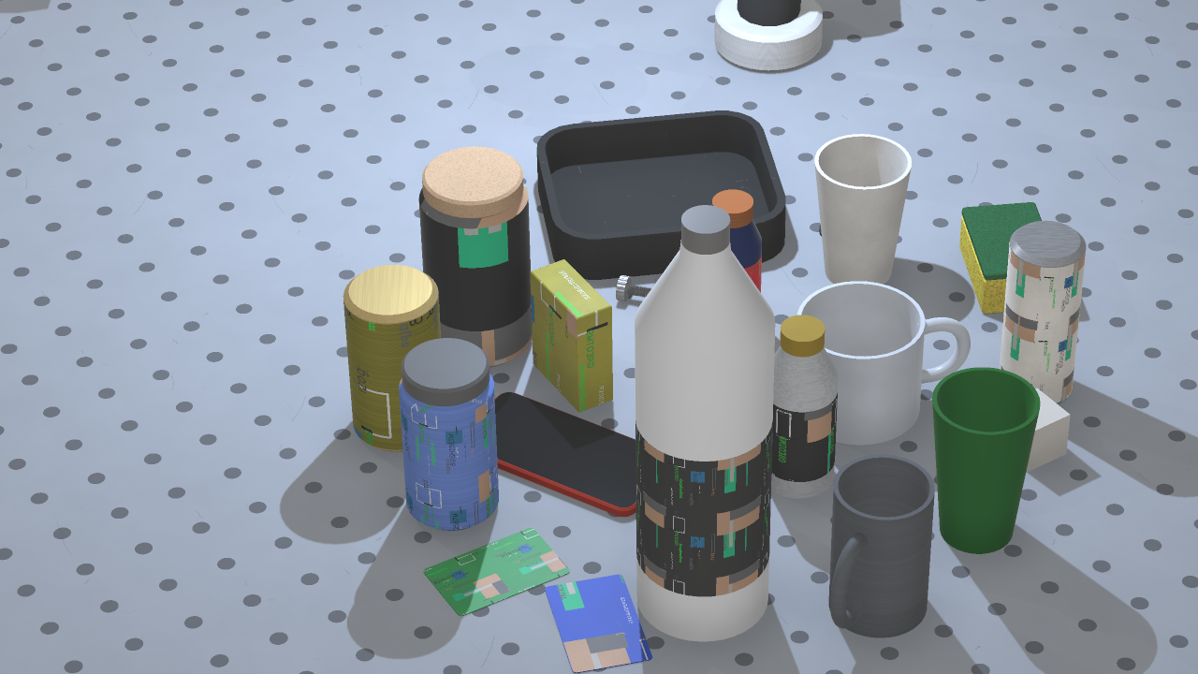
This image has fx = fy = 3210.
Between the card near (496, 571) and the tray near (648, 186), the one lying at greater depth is the tray.
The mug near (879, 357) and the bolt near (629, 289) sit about 0.25 m from each other.
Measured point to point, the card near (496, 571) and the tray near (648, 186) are 0.46 m apart.
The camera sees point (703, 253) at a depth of 1.96 m.
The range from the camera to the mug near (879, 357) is 2.23 m.
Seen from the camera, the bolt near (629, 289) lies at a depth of 2.41 m.
